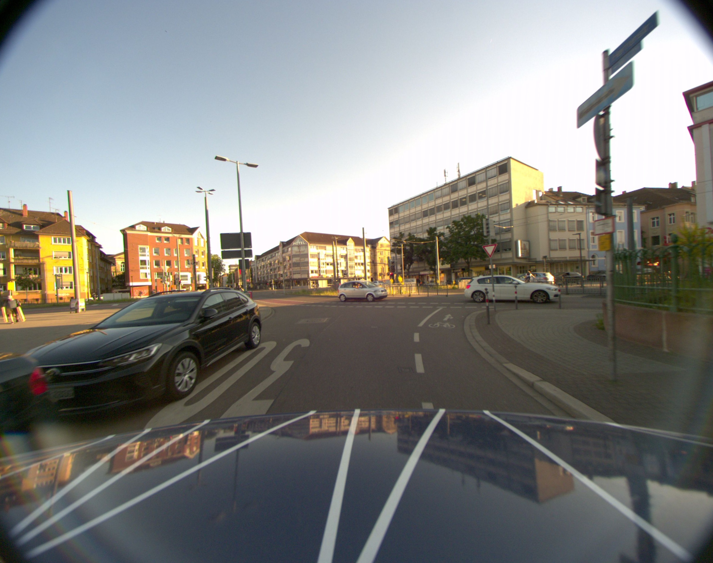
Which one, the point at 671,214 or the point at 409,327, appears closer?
the point at 409,327

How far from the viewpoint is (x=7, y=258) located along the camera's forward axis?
169ft

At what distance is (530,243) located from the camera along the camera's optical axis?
134 ft

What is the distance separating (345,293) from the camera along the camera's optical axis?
60.7ft

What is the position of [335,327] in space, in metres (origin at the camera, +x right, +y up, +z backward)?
(-0.78, -1.49, -8.72)

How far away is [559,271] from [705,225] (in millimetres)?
21139

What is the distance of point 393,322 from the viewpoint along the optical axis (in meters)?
9.14

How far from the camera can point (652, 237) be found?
1921 inches

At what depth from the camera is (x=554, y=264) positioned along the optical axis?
40.3m

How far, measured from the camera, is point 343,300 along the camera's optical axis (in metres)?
18.6

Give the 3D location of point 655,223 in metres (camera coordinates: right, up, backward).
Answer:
(57.55, 11.77, -48.34)

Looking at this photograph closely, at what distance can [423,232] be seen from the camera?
54162 millimetres

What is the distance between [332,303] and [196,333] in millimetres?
14603

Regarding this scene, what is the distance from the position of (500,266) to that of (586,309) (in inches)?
1334

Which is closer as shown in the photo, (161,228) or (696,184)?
(696,184)

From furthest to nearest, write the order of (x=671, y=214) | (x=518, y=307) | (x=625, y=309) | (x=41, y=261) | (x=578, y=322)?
(x=41, y=261), (x=671, y=214), (x=518, y=307), (x=578, y=322), (x=625, y=309)

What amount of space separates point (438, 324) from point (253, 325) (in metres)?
5.92

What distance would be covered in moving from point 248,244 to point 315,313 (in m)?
5.91

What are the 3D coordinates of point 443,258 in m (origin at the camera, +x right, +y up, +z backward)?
(14.96, 4.55, -43.92)

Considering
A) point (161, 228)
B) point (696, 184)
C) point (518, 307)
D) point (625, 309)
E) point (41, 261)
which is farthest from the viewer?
point (161, 228)

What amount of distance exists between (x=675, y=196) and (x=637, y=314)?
7524cm

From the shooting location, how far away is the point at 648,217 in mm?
49160

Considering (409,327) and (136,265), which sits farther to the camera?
(136,265)
